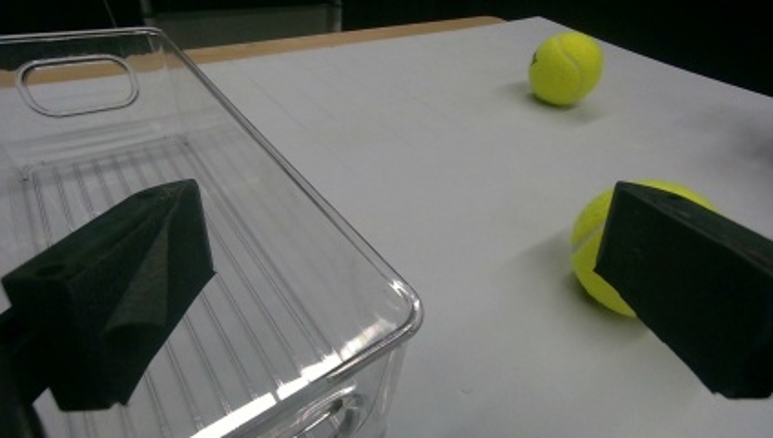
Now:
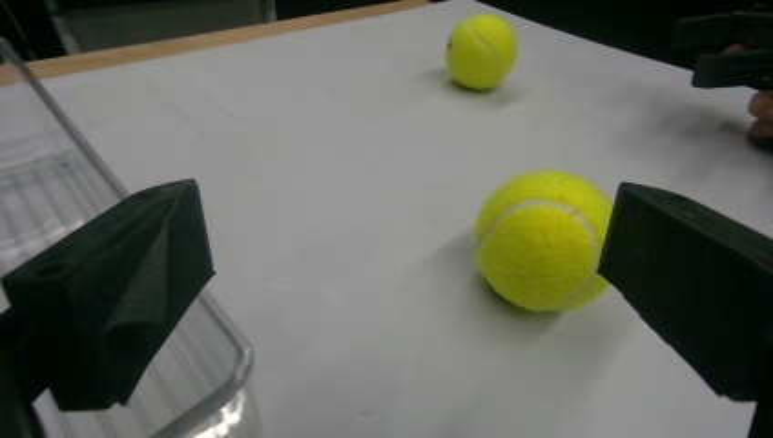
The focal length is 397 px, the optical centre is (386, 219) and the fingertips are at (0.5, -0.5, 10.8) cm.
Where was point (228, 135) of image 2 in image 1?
[326, 129]
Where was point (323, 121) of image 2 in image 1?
[411, 123]
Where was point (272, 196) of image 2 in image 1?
[369, 187]
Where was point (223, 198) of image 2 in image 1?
[326, 184]
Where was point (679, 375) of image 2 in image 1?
out of view
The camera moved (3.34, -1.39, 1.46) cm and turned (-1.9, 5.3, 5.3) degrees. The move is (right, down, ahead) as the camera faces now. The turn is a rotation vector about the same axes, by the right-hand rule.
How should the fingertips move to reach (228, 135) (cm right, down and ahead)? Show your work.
In image 1: (326, 129)
Lens distortion: small
Corrected for the turn = (326, 129) rotated by (1.9, -5.3, -5.3) degrees = (278, 121)
Parallax in x = 278 - 228 = 50 px
Pixels from centre = 278 - 386 = -108 px
Depth = (focal length * move right - pixels from centre * move ahead) / parallax = (397 * 3.34 - (-108) * 1.46) / 50 = (1325.98 - (-157.68)) / 50 = 1483.66 / 50 = 29.7 cm
Right of the camera = (x - centre x) * depth / focal length = (228 - 386) * 29.7 / 397 = -11.8 cm
Down from the camera = (y - centre y) * depth / focal length = (135 - 219) * 29.7 / 397 = -6.3 cm
From the fingertips = (right, down, depth) - fingertips = (-11.8, -6.3, 29.7) - (0.5, -0.5, 10.8) = (-12.3, -5.8, 18.9) cm
Between the fingers? no
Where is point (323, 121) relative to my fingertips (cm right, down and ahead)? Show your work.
In image 1: (411, 123)
Lens distortion: small
Corrected for the turn = (411, 123) rotated by (1.9, -5.3, -5.3) degrees = (365, 109)
Parallax in x = 365 - 323 = 42 px
Pixels from centre = 365 - 386 = -21 px
Depth = (focal length * move right - pixels from centre * move ahead) / parallax = (397 * 3.34 - (-21) * 1.46) / 42 = (1325.98 - (-30.66)) / 42 = 1356.64 / 42 = 32.3 cm
Right of the camera = (x - centre x) * depth / focal length = (323 - 386) * 32.3 / 397 = -5.1 cm
Down from the camera = (y - centre y) * depth / focal length = (121 - 219) * 32.3 / 397 = -8.0 cm
From the fingertips = (right, down, depth) - fingertips = (-5.1, -8.0, 32.3) - (0.5, -0.5, 10.8) = (-5.6, -7.5, 21.5) cm
Between the fingers? no
